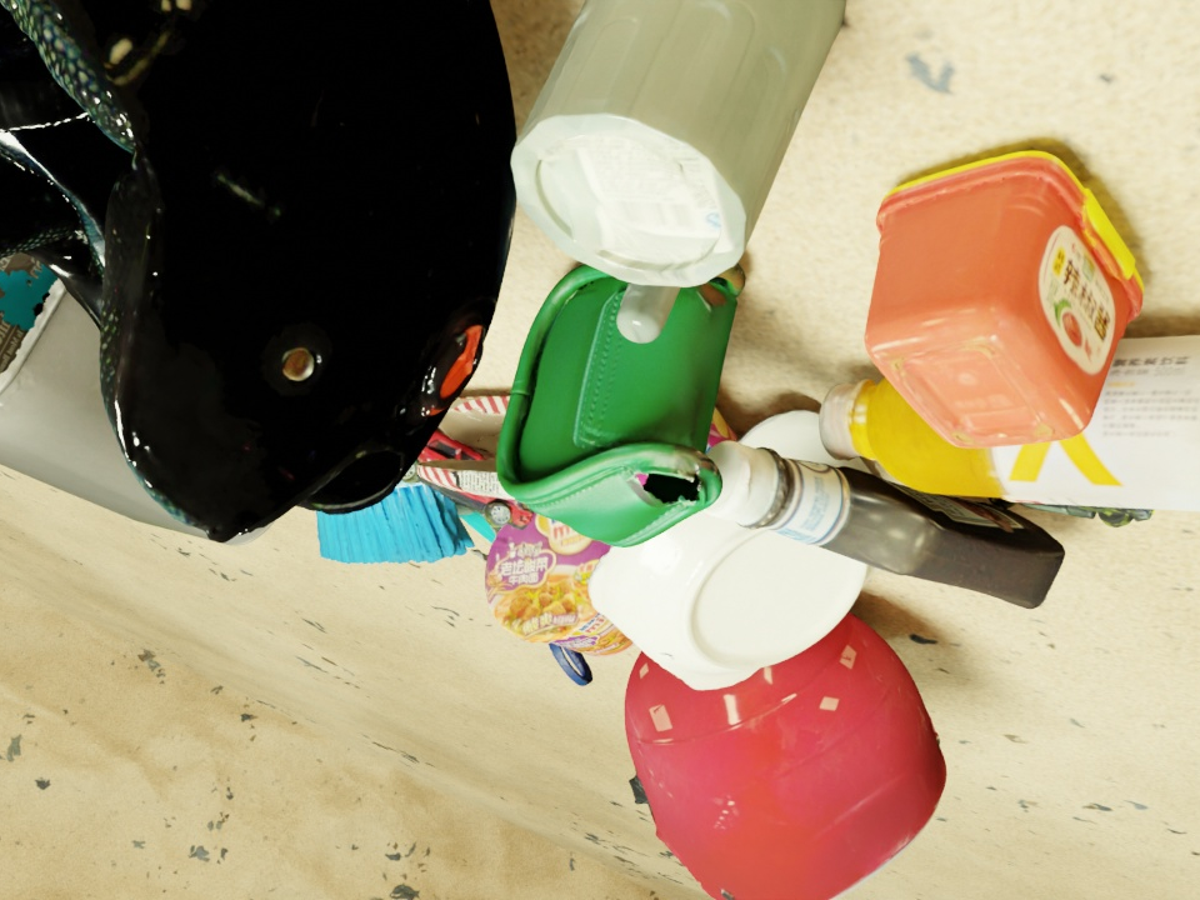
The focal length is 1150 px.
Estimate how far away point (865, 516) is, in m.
0.538
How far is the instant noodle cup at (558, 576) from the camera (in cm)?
84.3
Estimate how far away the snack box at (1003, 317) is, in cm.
42.7
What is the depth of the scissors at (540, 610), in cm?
91.2
